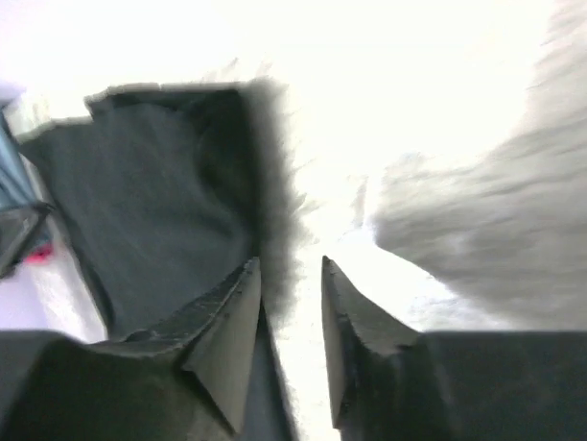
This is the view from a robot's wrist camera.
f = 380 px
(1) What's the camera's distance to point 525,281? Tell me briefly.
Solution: From the lens, point 525,281 is about 11.5 cm away.
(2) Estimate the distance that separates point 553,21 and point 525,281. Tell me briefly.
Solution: The 3D distance between point 553,21 and point 525,281 comes to 7.3 cm.
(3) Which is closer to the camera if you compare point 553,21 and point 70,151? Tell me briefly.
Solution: For point 553,21 versus point 70,151, closer to the camera is point 553,21.
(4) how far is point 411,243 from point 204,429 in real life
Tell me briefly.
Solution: Point 204,429 and point 411,243 are 9.6 cm apart.
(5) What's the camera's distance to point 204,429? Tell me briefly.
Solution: From the viewpoint of this photo, point 204,429 is 7.2 cm away.
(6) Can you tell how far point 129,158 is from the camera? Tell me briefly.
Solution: The distance between the lens and point 129,158 is 25.0 cm.
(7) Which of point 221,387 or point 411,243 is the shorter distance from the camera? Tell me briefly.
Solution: In the depth comparison of point 221,387 and point 411,243, the closer one is point 221,387.
